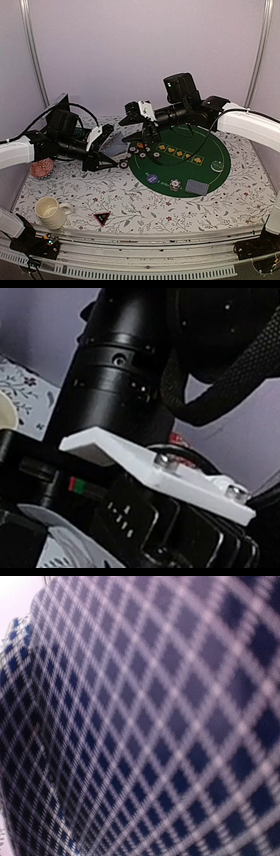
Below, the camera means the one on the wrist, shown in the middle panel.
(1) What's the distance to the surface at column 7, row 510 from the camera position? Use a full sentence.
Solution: From where the picture was taken, the surface at column 7, row 510 is about 158 millimetres away.
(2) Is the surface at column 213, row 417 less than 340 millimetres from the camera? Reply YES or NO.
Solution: YES
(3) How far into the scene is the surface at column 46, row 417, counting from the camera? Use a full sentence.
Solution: Relative to the camera, the surface at column 46, row 417 sits at a depth of 588 millimetres.
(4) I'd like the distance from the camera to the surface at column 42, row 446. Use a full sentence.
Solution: The surface at column 42, row 446 sits 168 millimetres from the camera.
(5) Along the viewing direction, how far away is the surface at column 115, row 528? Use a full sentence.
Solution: In camera coordinates, the surface at column 115, row 528 has a depth of 121 millimetres.
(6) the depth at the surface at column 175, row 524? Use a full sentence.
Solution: The distance between the lens and the surface at column 175, row 524 is 110 millimetres.
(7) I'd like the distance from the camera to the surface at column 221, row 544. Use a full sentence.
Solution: The camera is separated from the surface at column 221, row 544 by 102 millimetres.
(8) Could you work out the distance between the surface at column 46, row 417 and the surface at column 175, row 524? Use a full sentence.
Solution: As the crow flies, the surface at column 46, row 417 to the surface at column 175, row 524 is 497 millimetres.
